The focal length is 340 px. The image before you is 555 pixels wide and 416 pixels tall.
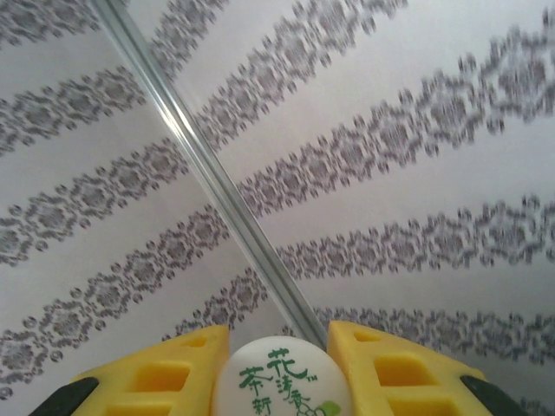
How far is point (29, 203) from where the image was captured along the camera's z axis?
455 millimetres

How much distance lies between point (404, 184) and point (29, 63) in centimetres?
53.9

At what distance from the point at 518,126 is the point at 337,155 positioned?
7.47 inches

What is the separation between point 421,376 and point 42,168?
1.790 ft

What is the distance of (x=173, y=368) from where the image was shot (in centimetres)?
7.0

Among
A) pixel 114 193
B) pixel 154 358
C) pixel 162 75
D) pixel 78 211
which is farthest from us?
pixel 162 75

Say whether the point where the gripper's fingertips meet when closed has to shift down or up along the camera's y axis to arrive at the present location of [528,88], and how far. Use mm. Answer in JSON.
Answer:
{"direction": "up", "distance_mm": 131}

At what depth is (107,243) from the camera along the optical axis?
50.1 cm

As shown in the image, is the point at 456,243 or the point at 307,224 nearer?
the point at 456,243

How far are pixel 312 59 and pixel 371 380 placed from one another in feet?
1.230

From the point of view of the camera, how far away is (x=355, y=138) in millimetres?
392

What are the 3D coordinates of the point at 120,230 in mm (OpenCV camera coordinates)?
(-238, 29, 513)

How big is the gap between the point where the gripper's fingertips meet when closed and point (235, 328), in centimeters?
52.8

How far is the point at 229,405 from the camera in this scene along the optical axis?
68mm

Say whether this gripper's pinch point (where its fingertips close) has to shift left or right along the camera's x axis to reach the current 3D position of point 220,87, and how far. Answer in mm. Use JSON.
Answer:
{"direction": "left", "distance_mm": 84}

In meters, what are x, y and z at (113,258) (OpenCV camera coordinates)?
(-0.243, 0.069, 0.501)

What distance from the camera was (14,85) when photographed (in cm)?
46.8

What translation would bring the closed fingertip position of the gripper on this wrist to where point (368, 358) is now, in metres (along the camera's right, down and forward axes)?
(0.018, -0.005, -0.023)

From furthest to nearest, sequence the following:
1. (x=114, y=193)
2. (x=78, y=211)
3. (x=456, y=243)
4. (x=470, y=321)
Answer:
(x=114, y=193)
(x=78, y=211)
(x=470, y=321)
(x=456, y=243)

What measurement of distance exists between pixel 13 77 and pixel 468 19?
1.828 ft

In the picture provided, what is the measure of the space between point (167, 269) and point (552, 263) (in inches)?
19.34

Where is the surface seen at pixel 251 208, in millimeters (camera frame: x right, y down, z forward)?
(-47, -6, 606)

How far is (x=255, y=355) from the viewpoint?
0.249 ft

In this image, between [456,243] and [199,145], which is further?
[199,145]

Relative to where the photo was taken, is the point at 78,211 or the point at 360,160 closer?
the point at 360,160

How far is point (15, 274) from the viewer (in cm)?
43.3

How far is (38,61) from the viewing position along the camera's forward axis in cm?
49.0
